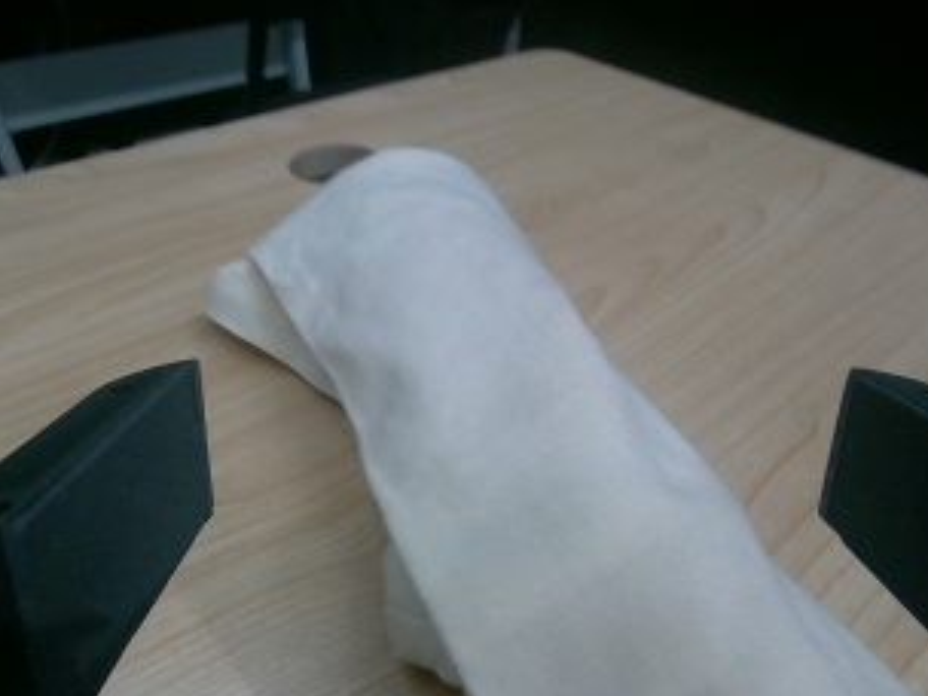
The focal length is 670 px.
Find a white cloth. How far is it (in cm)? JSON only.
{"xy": [602, 587], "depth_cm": 11.9}
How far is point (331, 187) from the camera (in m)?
0.235
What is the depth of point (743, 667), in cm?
11.2
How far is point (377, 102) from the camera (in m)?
0.427
